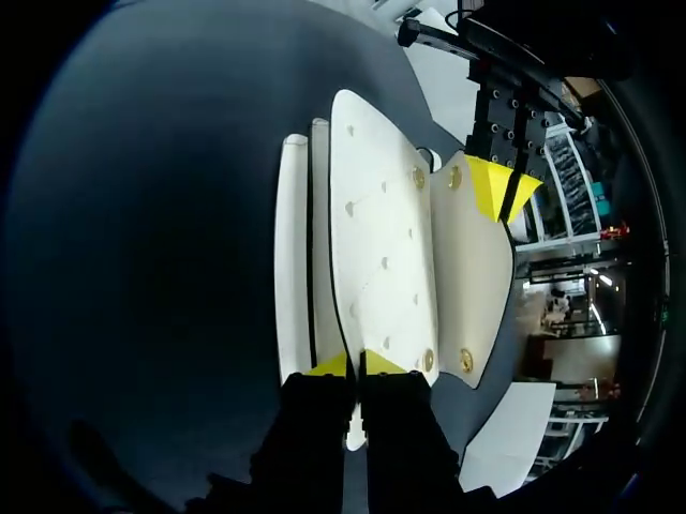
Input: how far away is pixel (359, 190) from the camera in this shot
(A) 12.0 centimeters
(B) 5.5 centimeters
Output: (A)
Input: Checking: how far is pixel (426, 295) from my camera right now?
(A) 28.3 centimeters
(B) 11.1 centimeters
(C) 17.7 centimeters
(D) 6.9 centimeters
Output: (C)
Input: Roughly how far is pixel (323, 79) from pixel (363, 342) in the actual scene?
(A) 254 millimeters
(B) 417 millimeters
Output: (A)
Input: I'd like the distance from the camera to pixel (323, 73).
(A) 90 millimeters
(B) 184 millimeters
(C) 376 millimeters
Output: (B)
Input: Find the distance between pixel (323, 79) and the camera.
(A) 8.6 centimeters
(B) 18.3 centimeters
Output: (B)
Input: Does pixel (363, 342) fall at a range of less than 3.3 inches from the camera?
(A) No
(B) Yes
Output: (A)
